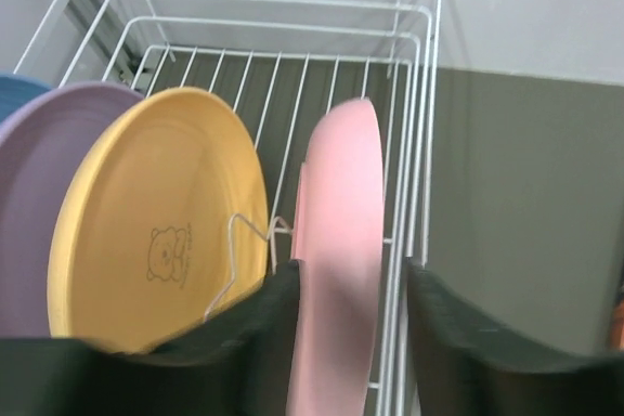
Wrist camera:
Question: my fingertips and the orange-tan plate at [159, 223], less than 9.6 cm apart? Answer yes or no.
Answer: No

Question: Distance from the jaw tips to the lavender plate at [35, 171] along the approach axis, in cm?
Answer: Approximately 7.5 cm

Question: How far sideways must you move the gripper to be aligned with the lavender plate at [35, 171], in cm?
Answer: Left: 16.6 cm

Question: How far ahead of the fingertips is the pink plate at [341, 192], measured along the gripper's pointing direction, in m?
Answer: Approximately 0.019 m

